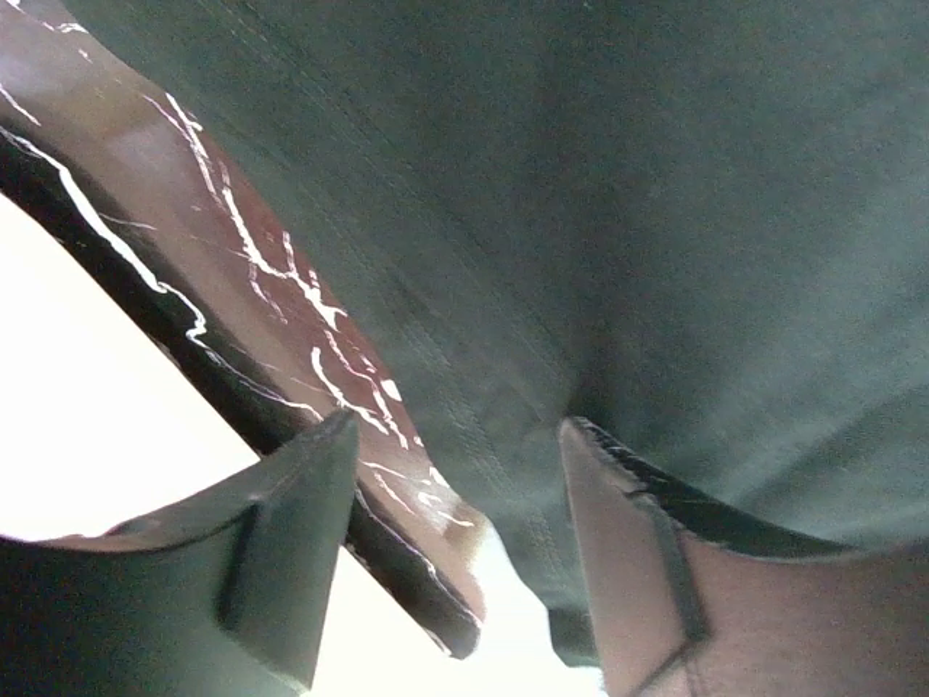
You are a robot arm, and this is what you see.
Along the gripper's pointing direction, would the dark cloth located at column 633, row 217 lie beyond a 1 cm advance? yes
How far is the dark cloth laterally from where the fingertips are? right 3.8 cm
